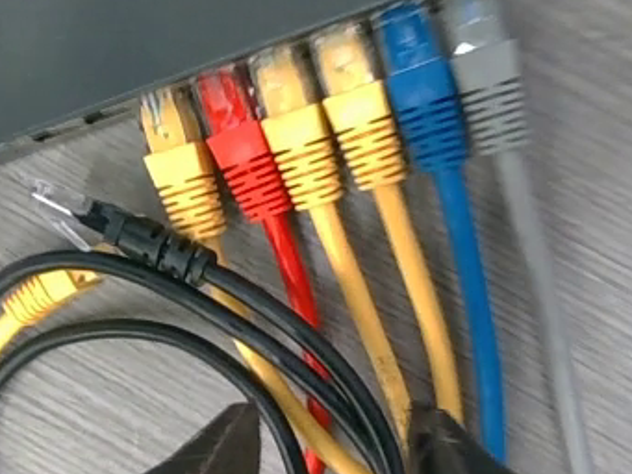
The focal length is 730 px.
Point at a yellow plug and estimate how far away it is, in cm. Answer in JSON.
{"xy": [180, 163], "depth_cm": 16.5}
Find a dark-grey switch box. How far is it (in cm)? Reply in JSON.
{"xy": [26, 10], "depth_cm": 15.5}
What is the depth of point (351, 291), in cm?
17.4
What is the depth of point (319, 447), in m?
0.182
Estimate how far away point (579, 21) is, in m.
0.157
